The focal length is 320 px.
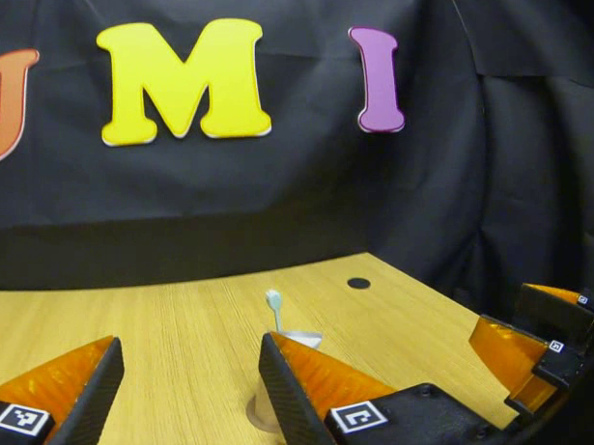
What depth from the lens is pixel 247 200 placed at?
586 millimetres

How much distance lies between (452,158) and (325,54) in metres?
0.39

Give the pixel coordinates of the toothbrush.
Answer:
(272, 304)

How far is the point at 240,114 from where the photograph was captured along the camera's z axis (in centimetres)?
52.8

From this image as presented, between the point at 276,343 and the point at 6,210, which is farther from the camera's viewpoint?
the point at 6,210

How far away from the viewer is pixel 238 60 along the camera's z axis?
49.3cm

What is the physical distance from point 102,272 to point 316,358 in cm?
55.3

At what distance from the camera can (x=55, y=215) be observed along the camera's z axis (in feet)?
1.41

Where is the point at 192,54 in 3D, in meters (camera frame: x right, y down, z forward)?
(-0.160, -0.341, 0.451)

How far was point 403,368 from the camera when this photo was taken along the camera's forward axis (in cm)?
40.3

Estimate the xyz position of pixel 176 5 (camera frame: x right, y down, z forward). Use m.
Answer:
(-0.173, -0.447, 0.394)

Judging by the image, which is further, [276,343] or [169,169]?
[169,169]

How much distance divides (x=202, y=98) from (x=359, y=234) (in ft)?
1.62

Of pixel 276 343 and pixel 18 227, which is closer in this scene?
pixel 276 343

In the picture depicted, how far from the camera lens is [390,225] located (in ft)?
2.45

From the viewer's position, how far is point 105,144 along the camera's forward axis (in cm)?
44.0

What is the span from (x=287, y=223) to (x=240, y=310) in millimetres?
222

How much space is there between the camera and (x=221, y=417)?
29.8cm
